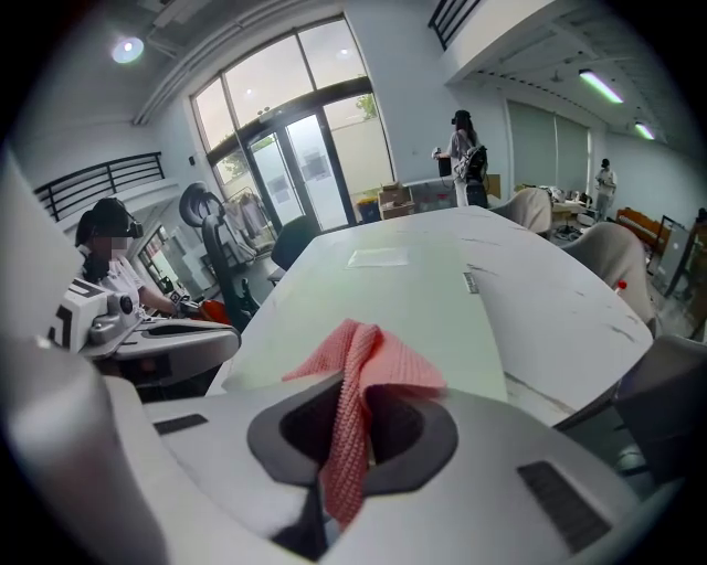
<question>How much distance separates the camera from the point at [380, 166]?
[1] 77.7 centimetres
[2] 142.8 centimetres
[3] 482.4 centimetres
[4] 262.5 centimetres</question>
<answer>4</answer>
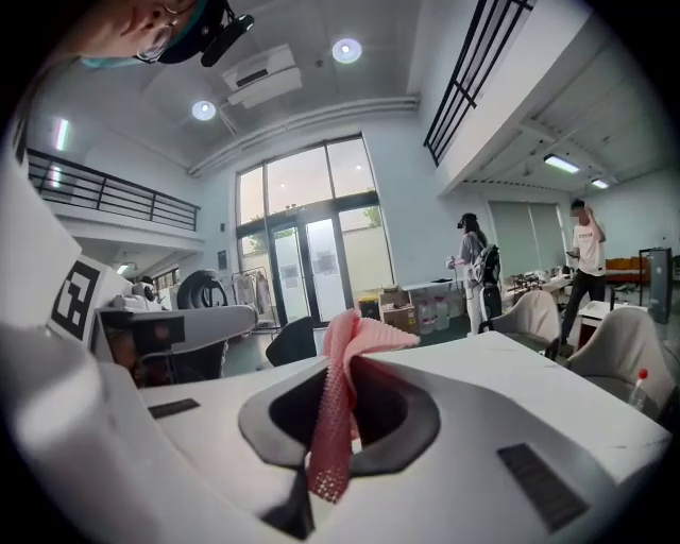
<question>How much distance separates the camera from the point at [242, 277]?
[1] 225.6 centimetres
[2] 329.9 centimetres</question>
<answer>2</answer>
